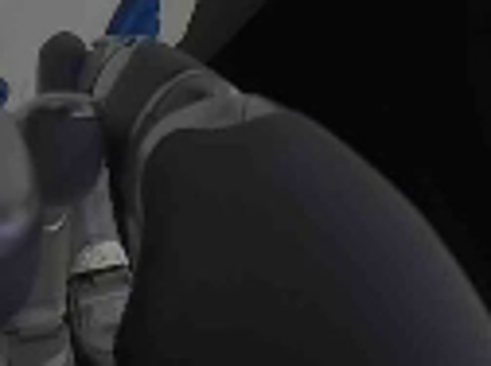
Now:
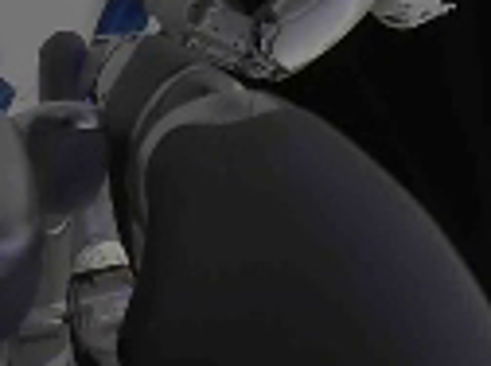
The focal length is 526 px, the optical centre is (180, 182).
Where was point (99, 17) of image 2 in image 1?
[108, 26]
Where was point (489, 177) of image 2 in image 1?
out of view
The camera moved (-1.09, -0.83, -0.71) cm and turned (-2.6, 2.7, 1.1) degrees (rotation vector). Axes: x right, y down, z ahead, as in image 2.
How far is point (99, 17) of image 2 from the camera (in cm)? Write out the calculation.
Same point in image 1: (108, 26)
Lens distortion: too large to triangulate
Estimated depth ≈ 33.3 cm
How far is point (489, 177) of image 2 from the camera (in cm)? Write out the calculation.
Same point in image 1: out of view, so can't triangulate
Estimated depth ≈ 93.0 cm
